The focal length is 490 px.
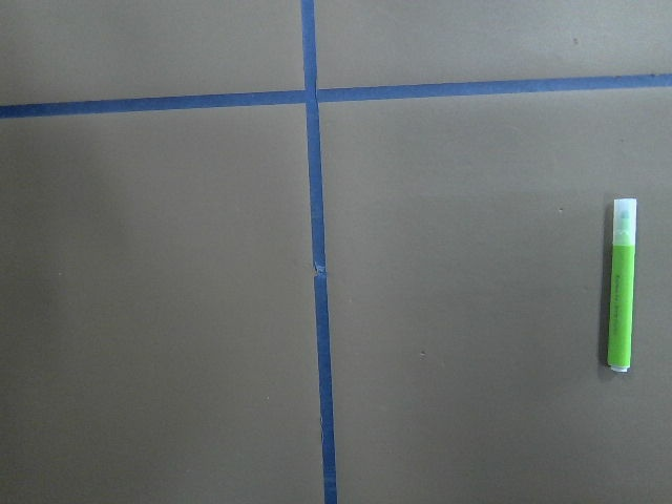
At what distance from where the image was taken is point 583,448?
1.275ft

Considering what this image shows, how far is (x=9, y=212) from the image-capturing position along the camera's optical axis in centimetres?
38.0

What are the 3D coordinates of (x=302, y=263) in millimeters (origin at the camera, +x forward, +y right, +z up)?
(383, -26, -6)

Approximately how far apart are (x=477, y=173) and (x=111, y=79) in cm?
29.3

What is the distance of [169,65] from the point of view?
37.7cm

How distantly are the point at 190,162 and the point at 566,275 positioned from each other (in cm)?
30.7

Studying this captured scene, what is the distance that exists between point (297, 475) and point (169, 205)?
0.236 m

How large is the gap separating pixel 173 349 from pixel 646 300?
1.229 ft

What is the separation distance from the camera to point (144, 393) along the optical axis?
386 millimetres

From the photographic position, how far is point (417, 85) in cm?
37.8

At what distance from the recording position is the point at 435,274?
38.4cm

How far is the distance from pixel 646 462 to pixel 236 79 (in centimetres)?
44.4

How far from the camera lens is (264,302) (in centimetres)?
38.4

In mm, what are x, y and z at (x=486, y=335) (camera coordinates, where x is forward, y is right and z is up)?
(385, 118, -64)

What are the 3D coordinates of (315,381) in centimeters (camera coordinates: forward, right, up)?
(38.6, -1.7, -10.0)

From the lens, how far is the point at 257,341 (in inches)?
15.15

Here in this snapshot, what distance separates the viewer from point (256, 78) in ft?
1.240

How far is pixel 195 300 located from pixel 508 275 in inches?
9.70
